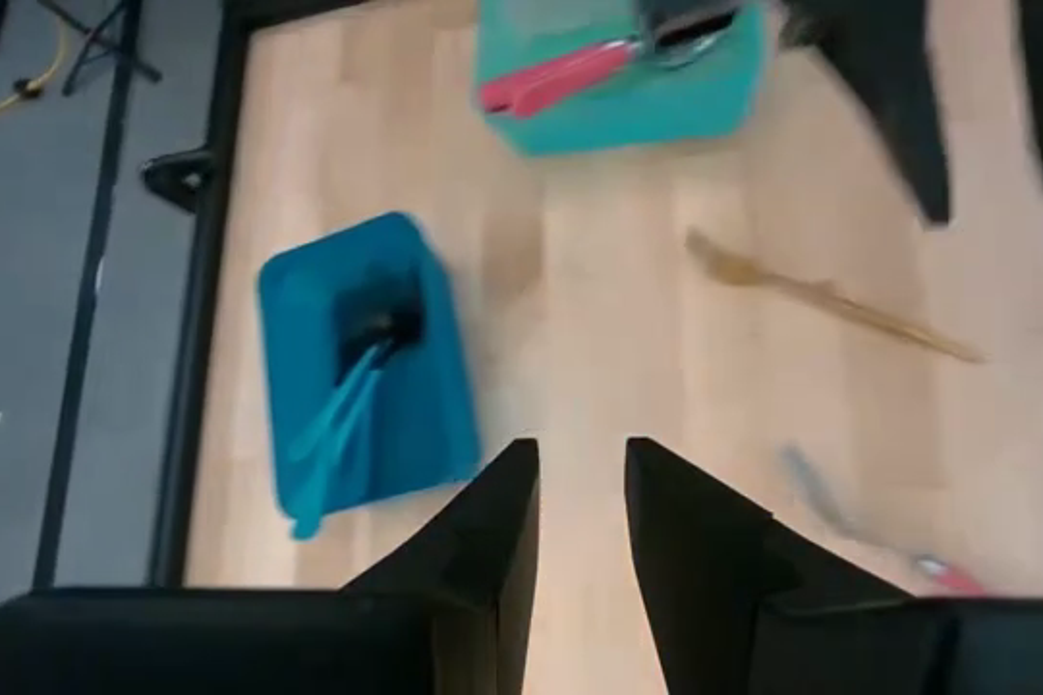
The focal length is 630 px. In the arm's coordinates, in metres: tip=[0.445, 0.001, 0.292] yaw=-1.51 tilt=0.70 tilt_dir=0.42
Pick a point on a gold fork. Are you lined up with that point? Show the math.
Gold fork: at (825, 300)
Going straight down, the gripper lands at: (681, 520)
Gap right in the image: about 0.098 m
Gap up in the image: about 0.130 m
Image right, in the arm's axes = (cos(yaw), sin(yaw)) = (cos(-1.51), sin(-1.51)) = (0.061, -0.998)
Image up, in the arm's axes = (-sin(yaw), cos(yaw)) = (0.998, 0.061)
Move = gap right * image right + gap up * image up = 0.098 * (0.061, -0.998) + 0.130 * (0.998, 0.061) = (0.136, -0.090) m
Target = tip + move = (0.445, 0.001) + (0.136, -0.090) = (0.581, -0.089) m
Length of the move = sqrt(0.136^2 + (-0.090)^2) = 0.163 m
Lined up (within 0.02 m)? 0.163 >= 0.02, so no
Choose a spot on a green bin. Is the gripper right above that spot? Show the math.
Green bin: at (622, 78)
Going straight down, the gripper lands at: (681, 520)
Gap right in the image: about -0.011 m
Gap up in the image: about 0.278 m
Image right, in the arm's axes = (cos(yaw), sin(yaw)) = (cos(-1.51), sin(-1.51)) = (0.061, -0.998)
Image up, in the arm's axes = (-sin(yaw), cos(yaw)) = (0.998, 0.061)
Move = gap right * image right + gap up * image up = -0.011 * (0.061, -0.998) + 0.278 * (0.998, 0.061) = (0.277, 0.028) m
Target = tip + move = (0.445, 0.001) + (0.277, 0.028) = (0.722, 0.029) m
Length of the move = sqrt(0.277^2 + 0.028^2) = 0.278 m
Lined up (within 0.02 m)? 0.278 >= 0.02, so no
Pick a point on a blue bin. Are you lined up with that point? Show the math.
Blue bin: at (371, 367)
Going straight down, the gripper lands at: (681, 520)
Gap right in the image: about -0.202 m
Gap up in the image: about 0.105 m
Image right, in the arm's axes = (cos(yaw), sin(yaw)) = (cos(-1.51), sin(-1.51)) = (0.061, -0.998)
Image up, in the arm's axes = (-sin(yaw), cos(yaw)) = (0.998, 0.061)
Move = gap right * image right + gap up * image up = -0.202 * (0.061, -0.998) + 0.105 * (0.998, 0.061) = (0.092, 0.208) m
Target = tip + move = (0.445, 0.001) + (0.092, 0.208) = (0.537, 0.209) m
Length of the move = sqrt(0.092^2 + 0.208^2) = 0.227 m
Lined up (within 0.02 m)? 0.227 >= 0.02, so no
